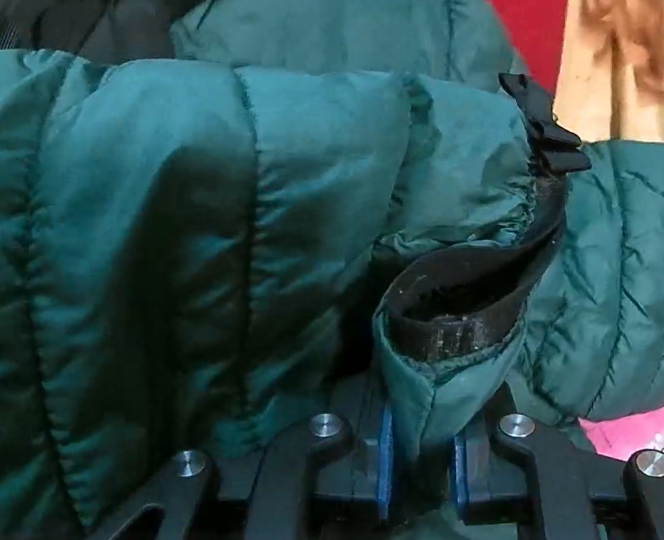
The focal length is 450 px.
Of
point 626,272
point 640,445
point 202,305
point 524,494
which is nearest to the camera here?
point 524,494

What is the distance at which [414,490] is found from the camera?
3.39 inches

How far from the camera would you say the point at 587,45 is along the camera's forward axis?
0.257 meters

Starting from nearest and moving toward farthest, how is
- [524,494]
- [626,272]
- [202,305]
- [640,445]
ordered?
[524,494] → [202,305] → [626,272] → [640,445]

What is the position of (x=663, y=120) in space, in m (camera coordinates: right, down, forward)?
(0.300, -0.136, 0.309)

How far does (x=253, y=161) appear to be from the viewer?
7.6cm

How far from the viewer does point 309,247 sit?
0.087 m

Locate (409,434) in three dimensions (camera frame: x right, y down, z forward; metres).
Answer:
(0.014, 0.032, 0.081)

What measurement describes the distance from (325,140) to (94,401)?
0.065 m

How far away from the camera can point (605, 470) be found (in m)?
0.063

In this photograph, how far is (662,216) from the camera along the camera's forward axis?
0.176 meters

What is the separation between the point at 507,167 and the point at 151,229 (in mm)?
78

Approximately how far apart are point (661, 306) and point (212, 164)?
8.18 inches

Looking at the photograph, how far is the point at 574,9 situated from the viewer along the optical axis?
0.780ft

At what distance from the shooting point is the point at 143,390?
81 millimetres

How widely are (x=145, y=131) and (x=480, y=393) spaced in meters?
0.076

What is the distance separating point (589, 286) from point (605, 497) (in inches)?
5.43

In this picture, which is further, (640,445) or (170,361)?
(640,445)

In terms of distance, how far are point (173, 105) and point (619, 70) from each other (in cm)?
36.1

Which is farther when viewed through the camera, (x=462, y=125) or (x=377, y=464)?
(x=462, y=125)

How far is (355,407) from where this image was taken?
8.7 cm

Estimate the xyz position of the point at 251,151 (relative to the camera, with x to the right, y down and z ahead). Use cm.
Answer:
(-1.4, -2.0, 7.5)
